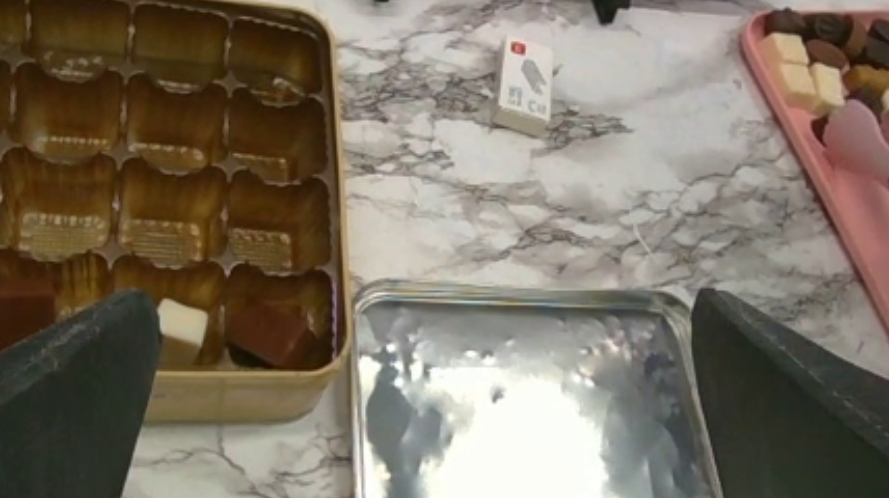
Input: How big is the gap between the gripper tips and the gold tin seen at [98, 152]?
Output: approx. 0.260 meters
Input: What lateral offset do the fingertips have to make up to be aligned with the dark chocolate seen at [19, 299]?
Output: left by 0.156 meters
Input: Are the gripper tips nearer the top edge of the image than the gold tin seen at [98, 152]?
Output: no
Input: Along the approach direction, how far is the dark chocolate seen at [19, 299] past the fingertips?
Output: approx. 0.102 meters
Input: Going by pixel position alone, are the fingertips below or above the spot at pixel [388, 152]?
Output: below
